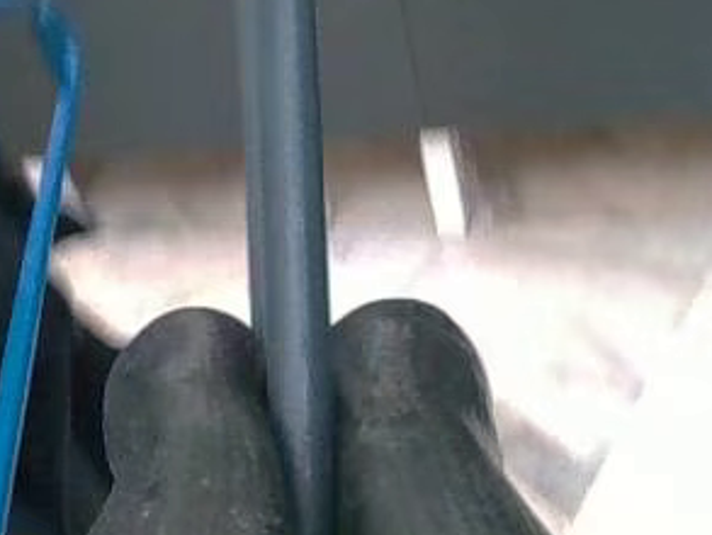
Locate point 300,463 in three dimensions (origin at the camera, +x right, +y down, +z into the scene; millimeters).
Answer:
(-4, 16, 77)

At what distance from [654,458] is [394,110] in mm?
428

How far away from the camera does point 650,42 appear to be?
3.098 ft

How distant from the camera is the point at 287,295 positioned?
8.5 cm

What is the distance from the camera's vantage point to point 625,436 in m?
0.978

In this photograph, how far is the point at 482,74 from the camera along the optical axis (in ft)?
3.283

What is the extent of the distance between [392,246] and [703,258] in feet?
1.154

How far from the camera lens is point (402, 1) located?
96.6 centimetres

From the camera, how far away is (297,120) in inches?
3.52

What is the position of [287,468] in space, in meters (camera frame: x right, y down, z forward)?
(-0.005, 0.016, 0.077)

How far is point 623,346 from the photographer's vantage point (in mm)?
1059

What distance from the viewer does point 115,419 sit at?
3.39 inches

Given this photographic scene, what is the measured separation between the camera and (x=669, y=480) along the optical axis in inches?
36.83

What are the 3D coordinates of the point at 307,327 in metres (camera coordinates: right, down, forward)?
(-0.004, 0.005, 0.084)
